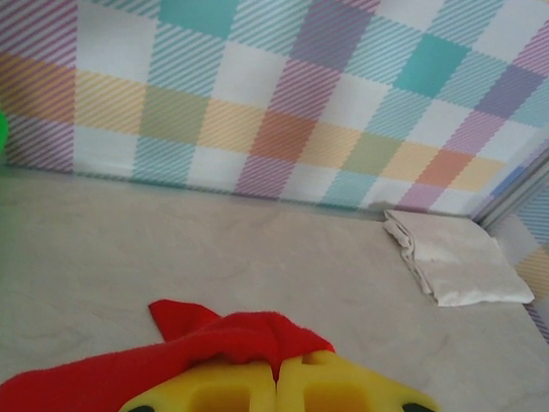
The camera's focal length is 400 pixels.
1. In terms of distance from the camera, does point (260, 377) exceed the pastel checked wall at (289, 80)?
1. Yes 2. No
2
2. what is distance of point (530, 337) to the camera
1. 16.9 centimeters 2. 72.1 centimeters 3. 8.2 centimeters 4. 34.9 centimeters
2
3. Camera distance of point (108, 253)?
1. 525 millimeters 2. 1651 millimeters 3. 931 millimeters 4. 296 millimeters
1
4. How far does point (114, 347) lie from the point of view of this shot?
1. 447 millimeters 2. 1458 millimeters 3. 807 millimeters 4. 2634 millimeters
1
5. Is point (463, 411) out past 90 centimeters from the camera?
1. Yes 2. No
2
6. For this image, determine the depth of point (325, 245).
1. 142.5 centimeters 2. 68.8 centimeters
2
